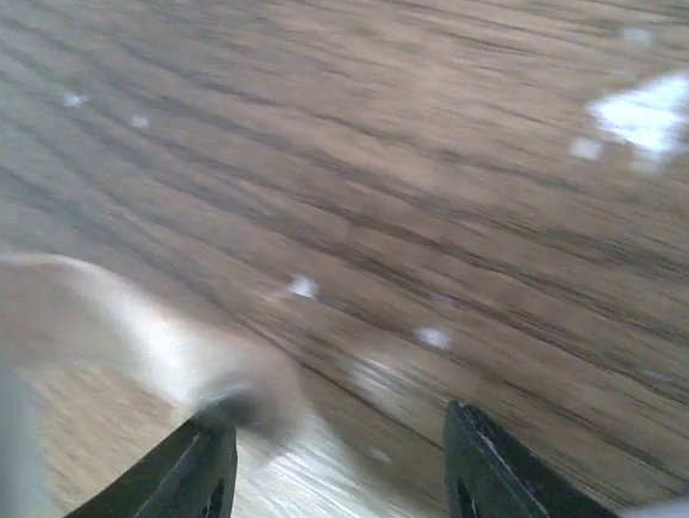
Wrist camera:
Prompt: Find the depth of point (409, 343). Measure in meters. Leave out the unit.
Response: 0.104

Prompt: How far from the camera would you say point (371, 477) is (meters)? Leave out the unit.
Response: 0.107

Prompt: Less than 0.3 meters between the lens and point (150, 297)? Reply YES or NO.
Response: YES

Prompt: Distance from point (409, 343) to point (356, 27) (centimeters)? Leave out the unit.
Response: 7.3

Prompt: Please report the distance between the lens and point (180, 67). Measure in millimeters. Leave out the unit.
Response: 126

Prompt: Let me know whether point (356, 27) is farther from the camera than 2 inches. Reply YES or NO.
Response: YES

